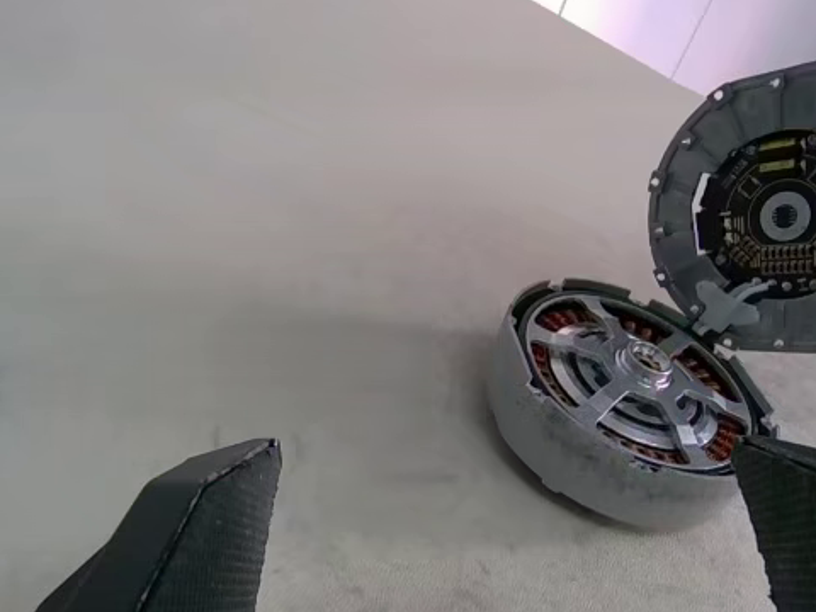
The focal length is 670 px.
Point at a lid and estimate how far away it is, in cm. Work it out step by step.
Position in the image: (808, 192)
Endpoints: (804, 65), (804, 351)
Size in pixels = 351 - 65 = 286 px
True size ≈ 8.8 cm
Depth = focal length × true size / size in pixels = 670 × 8.8 / 286 = 20.6 cm
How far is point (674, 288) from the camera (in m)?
0.248
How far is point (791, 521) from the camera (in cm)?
8.6
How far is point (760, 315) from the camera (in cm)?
22.9
